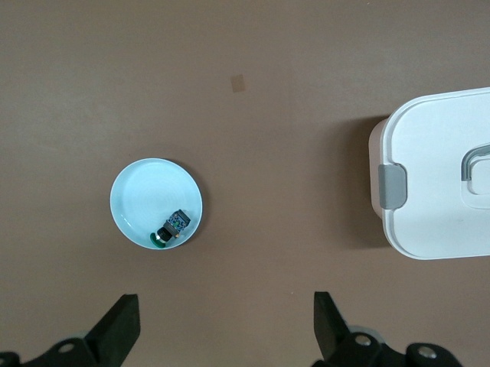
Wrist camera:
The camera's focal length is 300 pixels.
| gripper advance to level with the component at [173, 227] | 15.9 inches |
| left/right shift for the component at [173, 227] | left by 5.2 inches |
